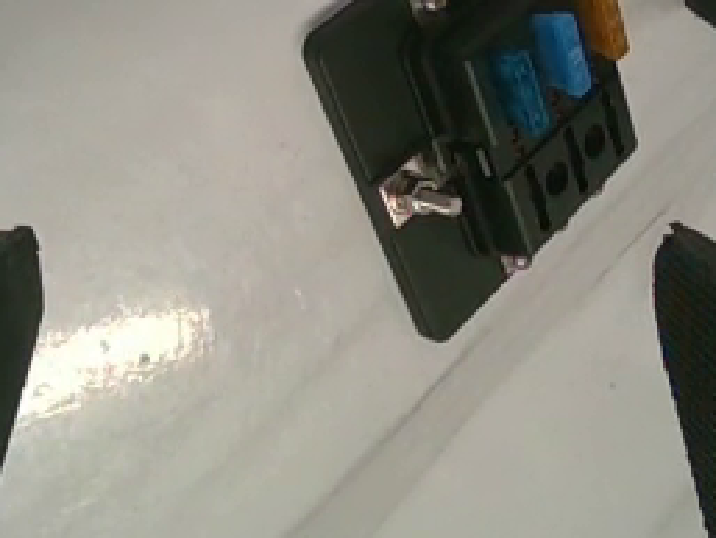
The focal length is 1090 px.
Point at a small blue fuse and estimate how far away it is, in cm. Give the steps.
Pixel: (558, 34)
Edges: (553, 16), (572, 94)
Size in the image = sqrt((572 - 553)^2 + (94 - 16)^2) = 80 px
Actual size: about 1.8 cm
Distance = focal length * actual size / size in the image = 1090 * 1.8 / 80 = 24.5 cm
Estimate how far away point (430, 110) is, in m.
0.238
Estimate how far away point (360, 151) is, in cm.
23.2
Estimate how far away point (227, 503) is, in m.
0.231
